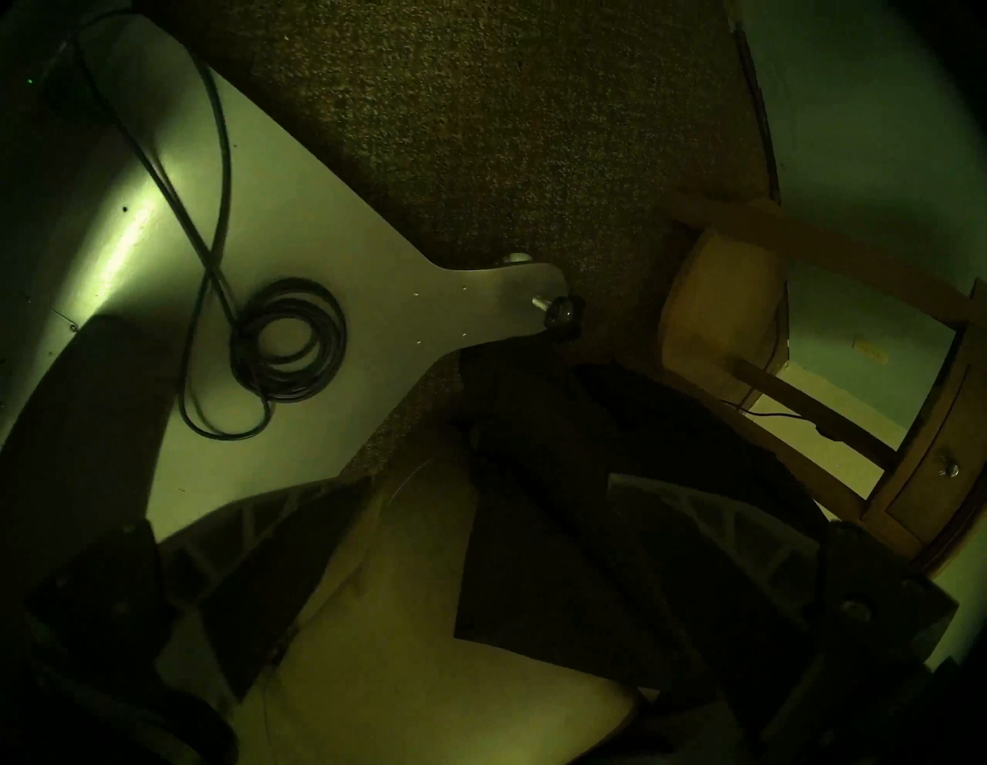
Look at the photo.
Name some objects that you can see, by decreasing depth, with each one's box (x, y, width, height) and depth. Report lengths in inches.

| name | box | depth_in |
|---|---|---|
| coiled black cable | [72, 8, 275, 433] | 15.1 |
| grey metal base plate | [4, 18, 563, 520] | 12.4 |

